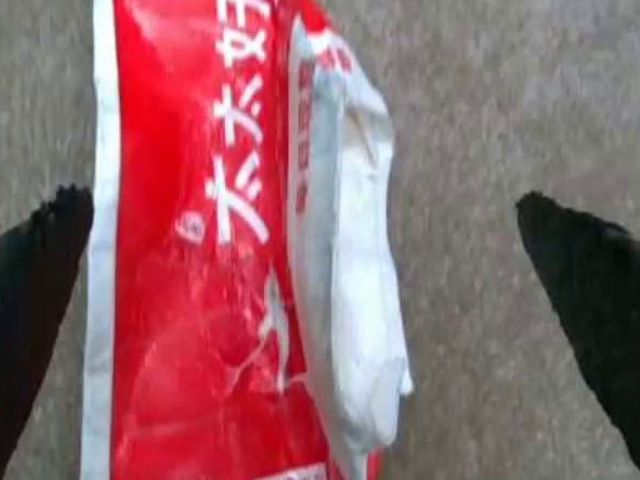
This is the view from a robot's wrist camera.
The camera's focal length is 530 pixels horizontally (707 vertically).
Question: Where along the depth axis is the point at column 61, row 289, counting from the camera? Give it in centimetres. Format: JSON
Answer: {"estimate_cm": 10.6}

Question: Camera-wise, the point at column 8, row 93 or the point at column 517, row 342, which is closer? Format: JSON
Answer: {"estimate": "point at column 8, row 93"}

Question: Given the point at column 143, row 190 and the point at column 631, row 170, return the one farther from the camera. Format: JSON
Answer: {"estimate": "point at column 631, row 170"}

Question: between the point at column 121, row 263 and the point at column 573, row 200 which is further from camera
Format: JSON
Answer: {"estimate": "point at column 573, row 200"}

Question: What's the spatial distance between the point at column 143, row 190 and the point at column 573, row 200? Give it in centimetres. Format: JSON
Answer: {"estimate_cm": 18.1}

